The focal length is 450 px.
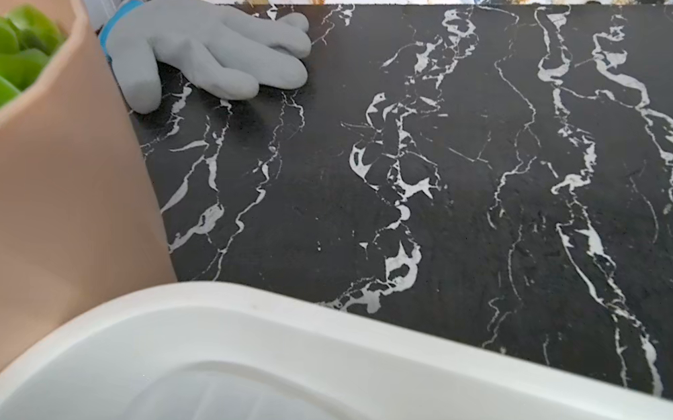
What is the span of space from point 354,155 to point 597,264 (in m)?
0.138

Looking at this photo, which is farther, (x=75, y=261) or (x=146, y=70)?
(x=146, y=70)

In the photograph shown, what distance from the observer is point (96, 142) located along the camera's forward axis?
0.116 meters

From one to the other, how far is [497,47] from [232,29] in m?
0.193

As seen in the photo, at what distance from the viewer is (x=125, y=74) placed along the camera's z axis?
12.52 inches

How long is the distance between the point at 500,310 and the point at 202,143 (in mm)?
199

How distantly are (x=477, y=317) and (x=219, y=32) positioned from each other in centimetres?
25.5

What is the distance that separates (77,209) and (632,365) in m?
0.194

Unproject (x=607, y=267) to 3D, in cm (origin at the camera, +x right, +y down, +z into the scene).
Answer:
(12.3, 2.4, 19.8)

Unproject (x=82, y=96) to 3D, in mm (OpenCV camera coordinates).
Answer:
(-59, -25, 109)

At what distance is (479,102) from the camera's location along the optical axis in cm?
28.9

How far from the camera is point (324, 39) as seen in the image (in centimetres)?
36.3

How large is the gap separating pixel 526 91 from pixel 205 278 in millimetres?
226

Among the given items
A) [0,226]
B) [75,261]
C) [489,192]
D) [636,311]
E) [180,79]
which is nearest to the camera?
[0,226]

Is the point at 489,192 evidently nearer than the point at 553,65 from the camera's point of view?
Yes

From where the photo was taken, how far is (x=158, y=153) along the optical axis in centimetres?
28.6

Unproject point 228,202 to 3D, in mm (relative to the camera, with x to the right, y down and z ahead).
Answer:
(-59, -4, 252)

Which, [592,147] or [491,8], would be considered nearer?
[592,147]

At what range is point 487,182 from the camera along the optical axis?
242 millimetres

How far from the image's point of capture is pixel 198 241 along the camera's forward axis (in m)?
0.234

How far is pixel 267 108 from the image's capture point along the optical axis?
307 millimetres

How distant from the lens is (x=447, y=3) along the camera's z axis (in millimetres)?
411

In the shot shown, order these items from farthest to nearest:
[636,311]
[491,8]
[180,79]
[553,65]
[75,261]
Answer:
[491,8] > [180,79] > [553,65] > [636,311] > [75,261]
